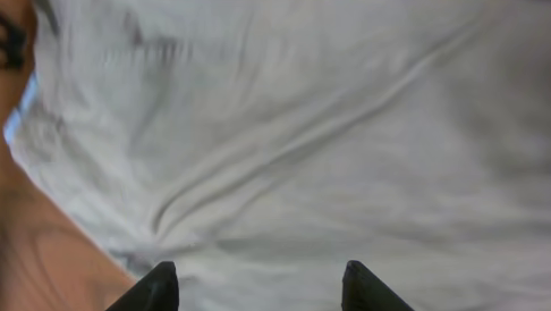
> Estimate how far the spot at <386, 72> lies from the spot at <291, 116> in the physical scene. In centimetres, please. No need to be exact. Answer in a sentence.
As the crow flies, the spot at <291, 116> to the spot at <386, 72> is 7 cm.
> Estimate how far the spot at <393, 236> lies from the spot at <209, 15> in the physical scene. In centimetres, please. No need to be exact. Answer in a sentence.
As the crow flies, the spot at <209, 15> to the spot at <393, 236> is 22 cm.
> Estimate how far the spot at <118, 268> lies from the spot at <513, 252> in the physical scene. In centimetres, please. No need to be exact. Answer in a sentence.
As the crow flies, the spot at <513, 252> to the spot at <118, 268> is 30 cm.
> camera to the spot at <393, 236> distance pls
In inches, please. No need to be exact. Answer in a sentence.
Along the camera's viewing axis, the spot at <393, 236> is 9 in out.
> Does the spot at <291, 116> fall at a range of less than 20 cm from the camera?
nope
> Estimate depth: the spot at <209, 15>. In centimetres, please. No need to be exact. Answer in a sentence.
The spot at <209, 15> appears at a camera distance of 30 cm.
